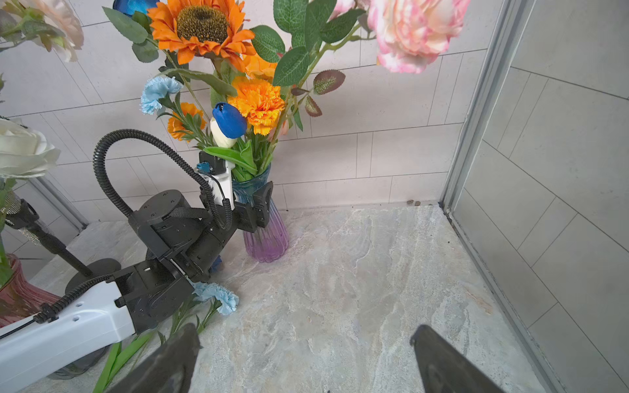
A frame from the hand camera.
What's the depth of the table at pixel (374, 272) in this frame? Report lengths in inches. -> About 18.6 inches from the camera.
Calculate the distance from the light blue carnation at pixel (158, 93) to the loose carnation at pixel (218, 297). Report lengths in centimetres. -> Around 33.7 centimetres.
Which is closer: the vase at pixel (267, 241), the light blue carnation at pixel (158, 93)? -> It's the light blue carnation.
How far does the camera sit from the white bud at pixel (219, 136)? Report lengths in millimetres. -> 306 millimetres, roughly.
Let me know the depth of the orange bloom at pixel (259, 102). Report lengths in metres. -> 0.303 metres.
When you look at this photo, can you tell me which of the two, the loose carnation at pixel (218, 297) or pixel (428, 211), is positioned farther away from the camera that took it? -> The farther one is pixel (428, 211).
